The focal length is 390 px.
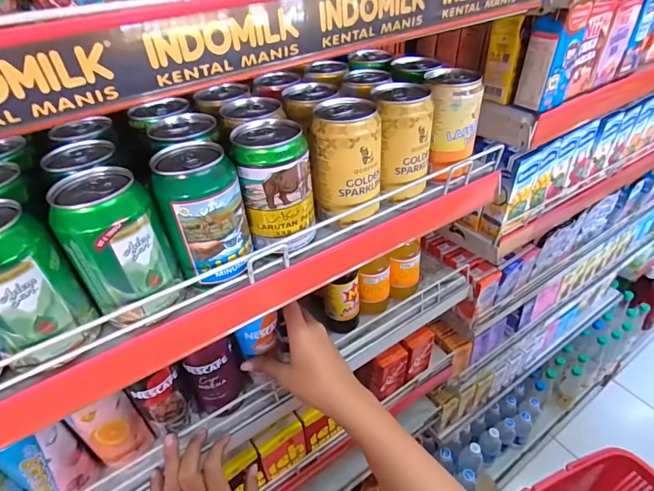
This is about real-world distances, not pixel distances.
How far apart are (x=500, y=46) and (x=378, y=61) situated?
0.153 m

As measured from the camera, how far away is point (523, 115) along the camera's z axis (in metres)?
0.487

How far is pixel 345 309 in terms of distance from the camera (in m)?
0.514

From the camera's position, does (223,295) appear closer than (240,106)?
Yes

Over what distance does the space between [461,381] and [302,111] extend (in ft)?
2.340

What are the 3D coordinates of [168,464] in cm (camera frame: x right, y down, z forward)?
(-15.7, 21.7, 39.1)

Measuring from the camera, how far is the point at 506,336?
0.918 m

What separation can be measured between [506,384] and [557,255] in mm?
491

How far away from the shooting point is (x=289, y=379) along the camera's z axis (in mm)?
403

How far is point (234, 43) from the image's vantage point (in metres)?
0.231

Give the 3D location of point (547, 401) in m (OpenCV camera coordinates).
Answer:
(0.772, 0.546, 1.382)

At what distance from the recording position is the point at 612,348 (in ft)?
4.547

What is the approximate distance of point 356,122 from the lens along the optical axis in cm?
33.7

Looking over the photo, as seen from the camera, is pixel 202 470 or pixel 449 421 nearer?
pixel 202 470

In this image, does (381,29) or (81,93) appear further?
(381,29)

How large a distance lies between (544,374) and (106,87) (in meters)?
1.498

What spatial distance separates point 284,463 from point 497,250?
444mm

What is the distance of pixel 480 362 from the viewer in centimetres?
88.3

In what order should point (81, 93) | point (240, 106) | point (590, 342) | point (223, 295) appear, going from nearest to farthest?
point (81, 93), point (223, 295), point (240, 106), point (590, 342)

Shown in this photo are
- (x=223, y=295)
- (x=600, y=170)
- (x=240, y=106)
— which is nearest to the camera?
(x=223, y=295)

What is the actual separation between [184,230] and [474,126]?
1.026ft

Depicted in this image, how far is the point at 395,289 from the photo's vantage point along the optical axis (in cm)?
57.5

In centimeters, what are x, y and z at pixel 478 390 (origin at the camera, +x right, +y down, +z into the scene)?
(39.1, 37.3, 101.6)
